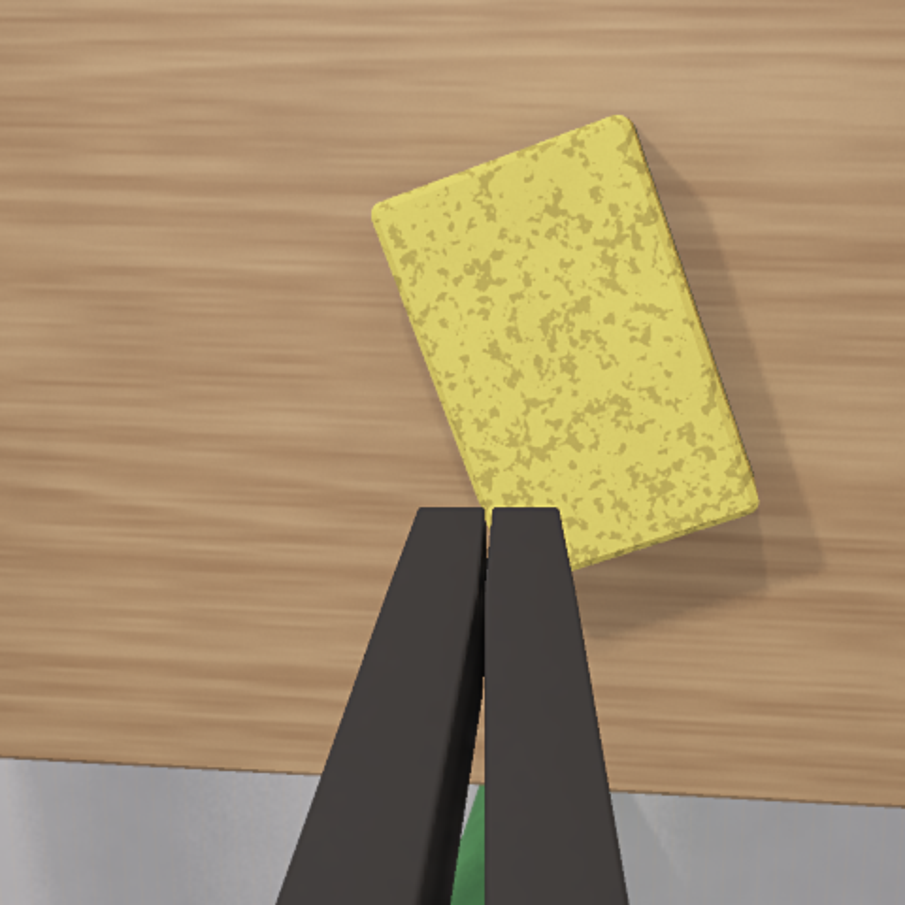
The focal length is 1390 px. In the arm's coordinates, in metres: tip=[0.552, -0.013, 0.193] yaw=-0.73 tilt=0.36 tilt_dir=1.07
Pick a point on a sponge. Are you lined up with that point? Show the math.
Sponge: at (570, 342)
Where the gripper would land: (588, 358)
Offset right in the picture ≈ -0.005 m
Offset up in the picture ≈ 0.004 m
Picture right, in the arm's axes = (cos(yaw), sin(yaw)) = (cos(-0.73), sin(-0.73)) = (0.745, -0.667)
Picture up, in the arm's axes = (-sin(yaw), cos(yaw)) = (0.667, 0.745)
Move = offset right × picture right + offset up × picture up = -0.005 × (0.745, -0.667) + 0.004 × (0.667, 0.745) = (-0.001, 0.006) m
Goal = tip + move = (0.552, -0.013) + (-0.001, 0.006) = (0.551, -0.007) m
Distance to move = √((-0.001)² + 0.006²) = 0.006 m
Lined up (within 0.02 m)? 0.006 < 0.02, so yes
